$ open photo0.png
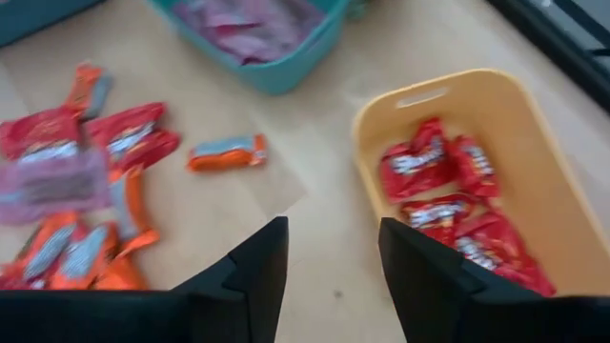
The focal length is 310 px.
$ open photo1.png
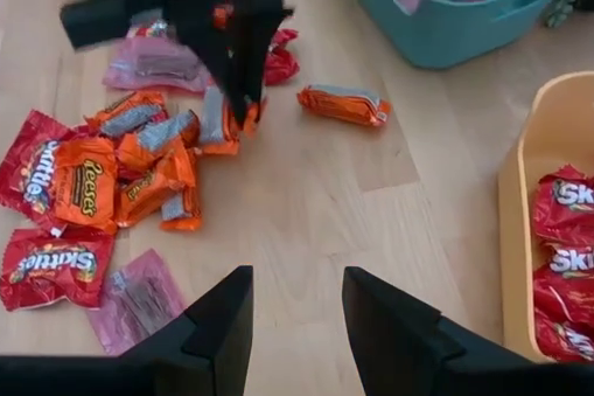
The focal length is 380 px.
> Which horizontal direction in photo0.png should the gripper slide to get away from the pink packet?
right
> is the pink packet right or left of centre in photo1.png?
left
